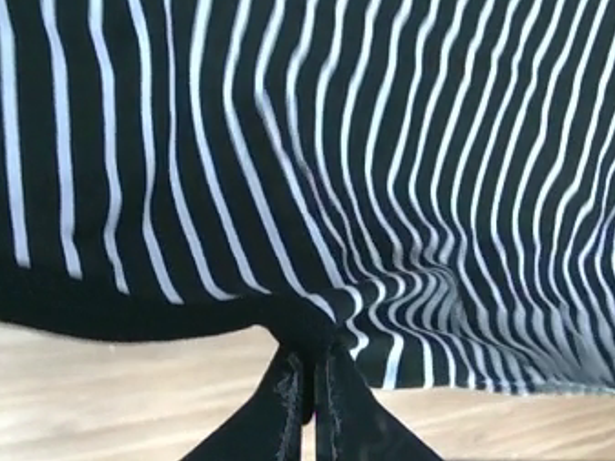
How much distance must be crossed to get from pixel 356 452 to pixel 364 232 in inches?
5.47

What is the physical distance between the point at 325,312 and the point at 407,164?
0.169 feet

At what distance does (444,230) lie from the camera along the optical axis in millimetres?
236

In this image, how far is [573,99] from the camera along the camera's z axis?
9.43 inches

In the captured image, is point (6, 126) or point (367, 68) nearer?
point (6, 126)

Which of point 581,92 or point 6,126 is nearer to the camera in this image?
point 6,126

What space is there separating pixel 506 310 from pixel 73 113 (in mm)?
167

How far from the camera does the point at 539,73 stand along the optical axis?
0.23 m

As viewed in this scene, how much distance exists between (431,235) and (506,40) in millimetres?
65

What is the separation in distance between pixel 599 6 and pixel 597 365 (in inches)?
5.52

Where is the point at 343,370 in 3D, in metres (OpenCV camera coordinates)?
(0.006, 0.023, 0.118)

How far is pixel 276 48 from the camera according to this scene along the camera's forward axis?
18.5 centimetres

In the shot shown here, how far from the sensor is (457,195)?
23.3 cm

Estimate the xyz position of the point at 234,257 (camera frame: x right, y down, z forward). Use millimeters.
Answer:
(-20, 8, 200)

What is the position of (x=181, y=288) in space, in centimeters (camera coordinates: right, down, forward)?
(-3.4, 1.6, 19.7)

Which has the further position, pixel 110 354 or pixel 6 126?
pixel 110 354

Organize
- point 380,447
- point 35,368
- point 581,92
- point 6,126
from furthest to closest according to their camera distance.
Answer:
point 581,92, point 35,368, point 6,126, point 380,447

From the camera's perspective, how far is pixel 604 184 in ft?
0.86

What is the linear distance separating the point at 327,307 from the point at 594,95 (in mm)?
118

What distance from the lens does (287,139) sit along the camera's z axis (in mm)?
196

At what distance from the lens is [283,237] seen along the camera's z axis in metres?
0.20

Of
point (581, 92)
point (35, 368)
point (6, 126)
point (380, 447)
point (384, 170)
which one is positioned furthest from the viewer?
point (581, 92)

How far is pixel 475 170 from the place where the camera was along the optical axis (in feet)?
0.76
